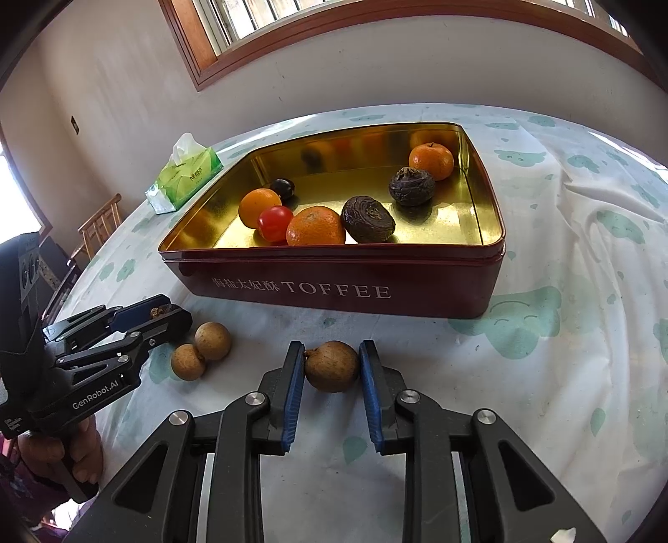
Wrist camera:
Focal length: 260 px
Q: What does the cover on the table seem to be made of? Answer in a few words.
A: Thin plastic or fabric
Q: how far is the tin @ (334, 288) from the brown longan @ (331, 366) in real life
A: about 42 millimetres
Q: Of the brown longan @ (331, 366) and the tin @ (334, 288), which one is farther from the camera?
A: the tin
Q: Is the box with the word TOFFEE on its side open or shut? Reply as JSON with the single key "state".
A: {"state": "open"}
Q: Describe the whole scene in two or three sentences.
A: A table with a pale, green-patterned cloth holds a dark red box with a shiny gold interior, containing orange fruits, a small red fruit and some dark, wrinkled items. In front of it, a black gripper with blue pads is around a small round brown fruit, while a second gripper, held by a hand, is at the left near two more brown fruits. A green tissue pack sits farther back, with a pale wall and a wood-framed window behind.
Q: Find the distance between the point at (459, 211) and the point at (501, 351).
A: about 116 millimetres
